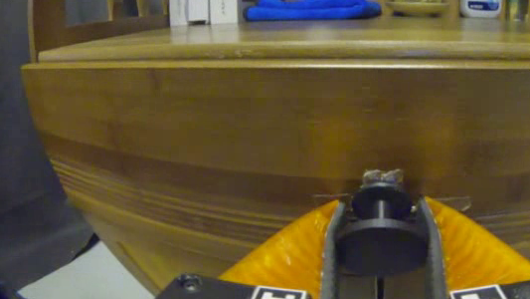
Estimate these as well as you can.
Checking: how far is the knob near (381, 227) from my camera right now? Close to 10.6 centimeters.
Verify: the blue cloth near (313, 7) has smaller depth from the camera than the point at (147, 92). no
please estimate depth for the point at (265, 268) It's about 10.3 centimeters away.
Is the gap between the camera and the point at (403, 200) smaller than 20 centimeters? yes
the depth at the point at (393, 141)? Close to 13.3 centimeters.
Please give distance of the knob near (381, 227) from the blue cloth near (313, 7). It's about 28.8 centimeters.
